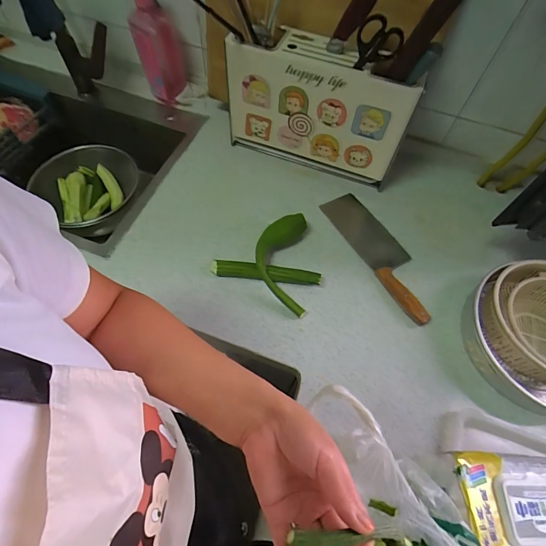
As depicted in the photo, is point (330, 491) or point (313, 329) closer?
point (330, 491)

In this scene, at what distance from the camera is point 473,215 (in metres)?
0.72

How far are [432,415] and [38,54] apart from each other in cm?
123.5

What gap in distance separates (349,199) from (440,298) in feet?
0.92

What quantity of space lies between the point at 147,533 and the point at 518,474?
430 mm

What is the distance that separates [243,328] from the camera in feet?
1.93

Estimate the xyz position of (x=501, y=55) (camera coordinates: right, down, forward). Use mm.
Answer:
(417, -396, 613)

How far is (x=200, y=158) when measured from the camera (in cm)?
78.1

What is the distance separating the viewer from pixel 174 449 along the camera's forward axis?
299 mm

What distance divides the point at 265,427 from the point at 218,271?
38.5 centimetres

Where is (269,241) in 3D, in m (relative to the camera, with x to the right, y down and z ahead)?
(-0.007, -0.060, 0.632)

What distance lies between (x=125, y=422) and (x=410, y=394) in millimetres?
460

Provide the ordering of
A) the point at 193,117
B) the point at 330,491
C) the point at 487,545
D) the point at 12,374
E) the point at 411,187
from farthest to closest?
the point at 193,117, the point at 411,187, the point at 487,545, the point at 330,491, the point at 12,374

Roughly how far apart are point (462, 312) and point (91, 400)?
23.73 inches

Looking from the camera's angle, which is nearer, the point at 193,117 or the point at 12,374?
the point at 12,374

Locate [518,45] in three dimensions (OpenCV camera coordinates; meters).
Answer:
(0.435, -0.403, 0.596)

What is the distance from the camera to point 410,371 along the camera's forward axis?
1.851ft

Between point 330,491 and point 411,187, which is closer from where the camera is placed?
point 330,491

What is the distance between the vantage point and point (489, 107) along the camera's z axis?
0.70m

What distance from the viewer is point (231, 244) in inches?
25.98

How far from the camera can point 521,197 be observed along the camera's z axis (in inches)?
20.63

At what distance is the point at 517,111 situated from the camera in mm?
696

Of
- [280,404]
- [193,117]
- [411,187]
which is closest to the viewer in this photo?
[280,404]
